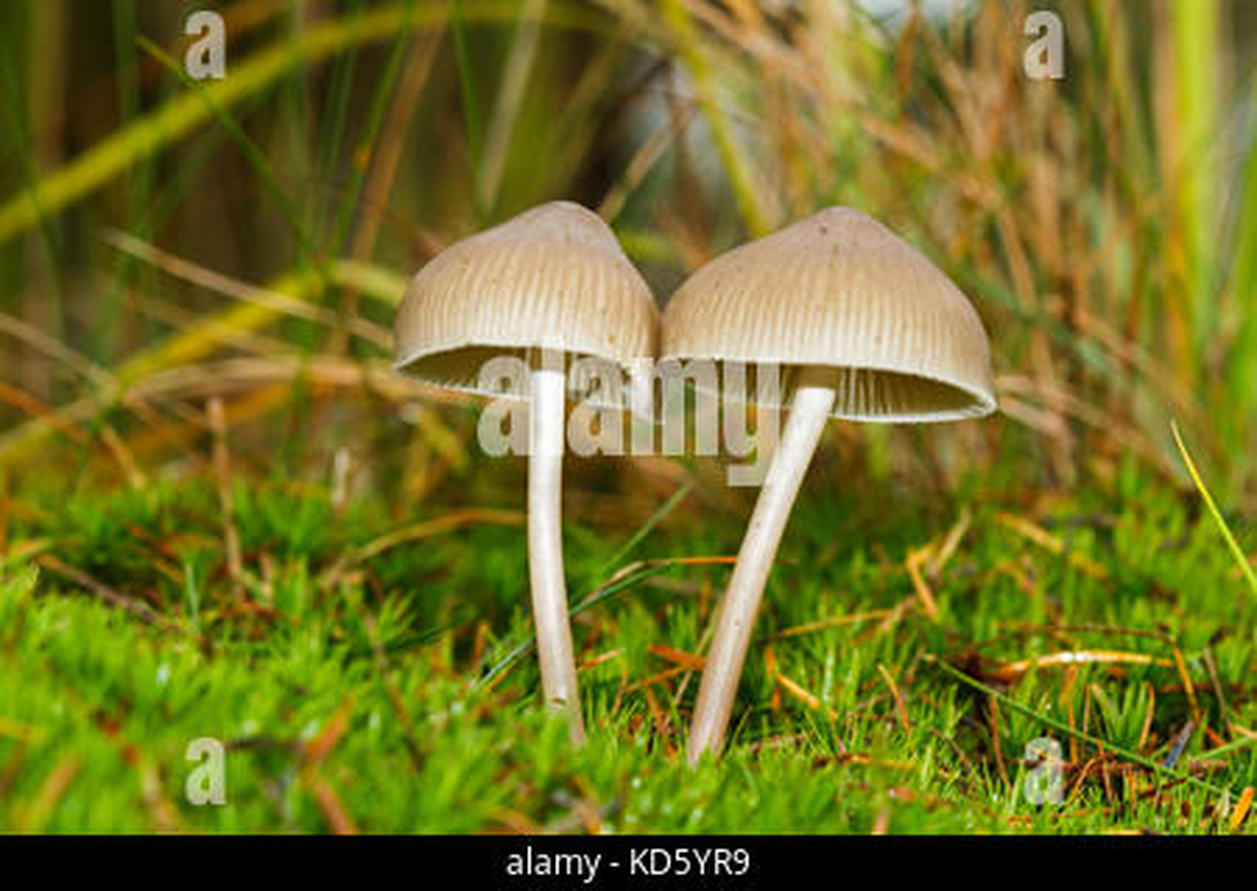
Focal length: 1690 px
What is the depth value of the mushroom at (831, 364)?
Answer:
That's 12.9 cm.
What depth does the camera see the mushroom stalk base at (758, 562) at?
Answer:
It's roughly 13.1 cm from the lens.
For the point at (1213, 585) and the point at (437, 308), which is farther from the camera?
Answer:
That's the point at (1213, 585).
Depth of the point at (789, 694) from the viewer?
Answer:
13.9 cm.
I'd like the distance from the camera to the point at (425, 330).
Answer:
Close to 12.7 cm.
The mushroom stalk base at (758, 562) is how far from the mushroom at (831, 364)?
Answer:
Looks like 1.6 cm.
